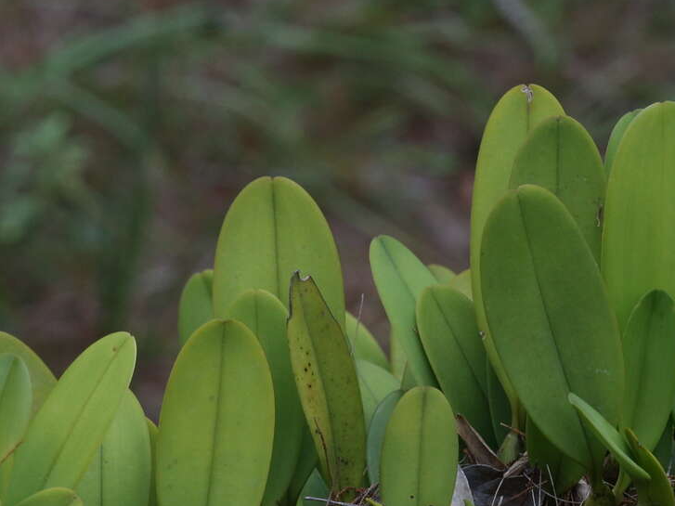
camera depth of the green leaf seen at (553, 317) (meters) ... 0.892
